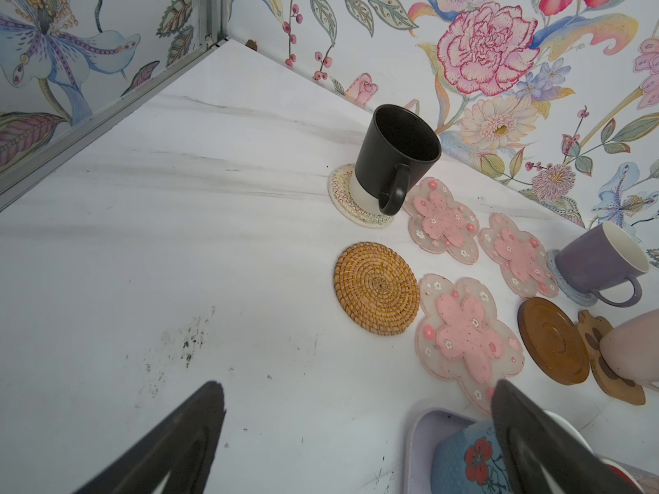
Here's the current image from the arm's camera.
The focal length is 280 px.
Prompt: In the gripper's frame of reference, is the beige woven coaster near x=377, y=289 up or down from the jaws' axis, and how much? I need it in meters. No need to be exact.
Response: 0.10 meters down

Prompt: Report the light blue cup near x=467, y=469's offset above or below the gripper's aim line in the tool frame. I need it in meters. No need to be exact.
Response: 0.13 meters down

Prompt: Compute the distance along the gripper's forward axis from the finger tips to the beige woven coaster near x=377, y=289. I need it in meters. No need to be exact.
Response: 0.20 meters

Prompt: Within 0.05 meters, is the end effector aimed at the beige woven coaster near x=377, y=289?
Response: No

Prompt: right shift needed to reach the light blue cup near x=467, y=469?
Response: Yes

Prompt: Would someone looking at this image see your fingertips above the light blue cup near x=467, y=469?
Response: Yes

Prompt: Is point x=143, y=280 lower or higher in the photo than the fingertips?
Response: Higher

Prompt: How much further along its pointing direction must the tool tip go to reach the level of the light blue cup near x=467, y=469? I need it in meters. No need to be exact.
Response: 0.04 meters

